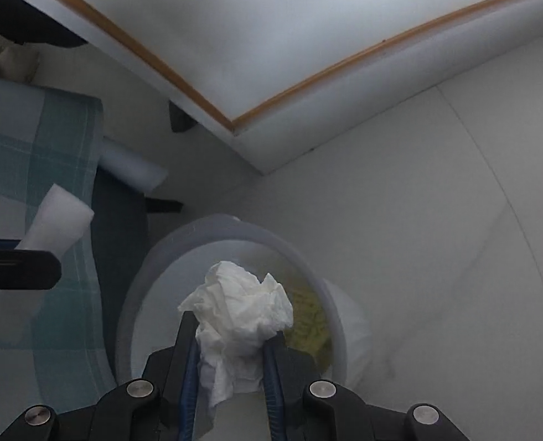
closest to cam between the spot at pixel <94, 177> and the spot at pixel <75, 266>? -> The spot at pixel <75, 266>
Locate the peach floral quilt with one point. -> Not in view
Can you tell how far the bin at <133, 293> is from the camera? -> Roughly 272 mm
